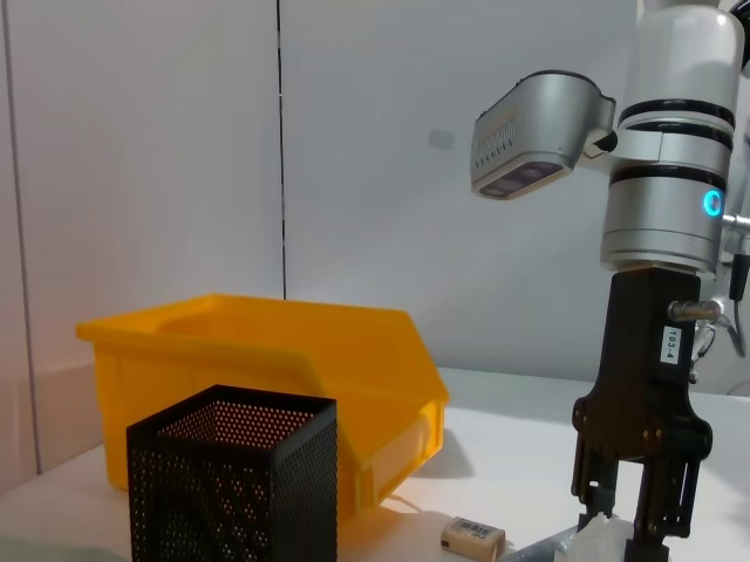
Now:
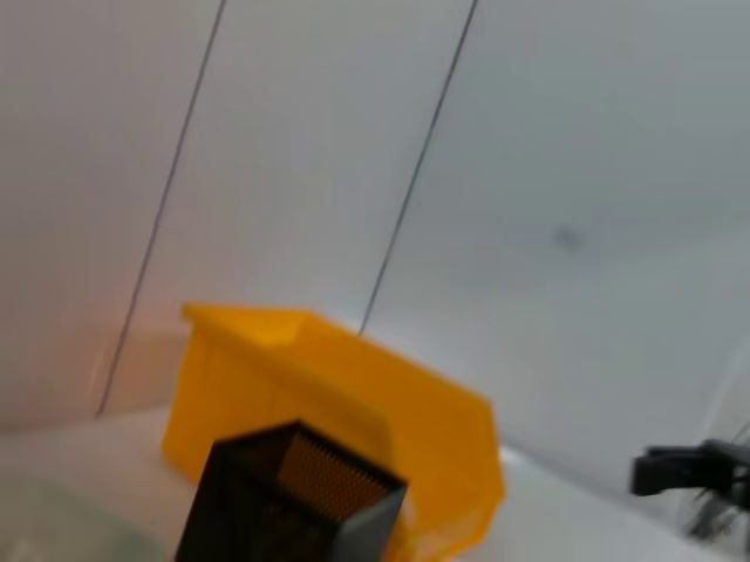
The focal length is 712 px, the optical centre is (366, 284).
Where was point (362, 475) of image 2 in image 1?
[291, 412]
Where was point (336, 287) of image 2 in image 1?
[240, 269]
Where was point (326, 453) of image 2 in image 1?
[251, 406]
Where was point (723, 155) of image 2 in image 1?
[549, 15]
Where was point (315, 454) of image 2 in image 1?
[242, 411]
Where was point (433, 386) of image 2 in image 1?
[350, 318]
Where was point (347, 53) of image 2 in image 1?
[157, 33]
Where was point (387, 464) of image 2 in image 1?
[313, 395]
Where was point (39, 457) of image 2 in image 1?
out of view
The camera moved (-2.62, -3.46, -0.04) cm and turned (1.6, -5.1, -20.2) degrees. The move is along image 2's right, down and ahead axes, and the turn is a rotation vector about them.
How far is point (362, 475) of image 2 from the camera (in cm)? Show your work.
Match in image 1: (291, 412)
Lens distortion: small
Without the rotation = (291, 412) rotated by (-1.6, 5.1, 20.2) degrees = (310, 408)
Shift in y = 408 - 475 = -67 px
Pixels from centre = 408 - 284 = 124 px
Depth = (focal length * move down - pixels from centre * move ahead) / shift = (712 * (-3.46) - 124 * (-0.04)) / (-67) = (-2463.52 - (-4.96)) / (-67) = -2458.56 / (-67) = 36.7 cm
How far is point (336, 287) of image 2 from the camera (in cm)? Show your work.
Match in image 1: (240, 269)
Lens distortion: small
Without the rotation = (240, 269) rotated by (-1.6, 5.1, 20.2) degrees = (313, 257)
Shift in y = 257 - 287 = -30 px
Pixels from centre = 257 - 284 = -27 px
Depth = (focal length * move down - pixels from centre * move ahead) / shift = (712 * (-3.46) - (-27) * (-0.04)) / (-30) = (-2463.52 - 1.08) / (-30) = -2464.6 / (-30) = 82.2 cm
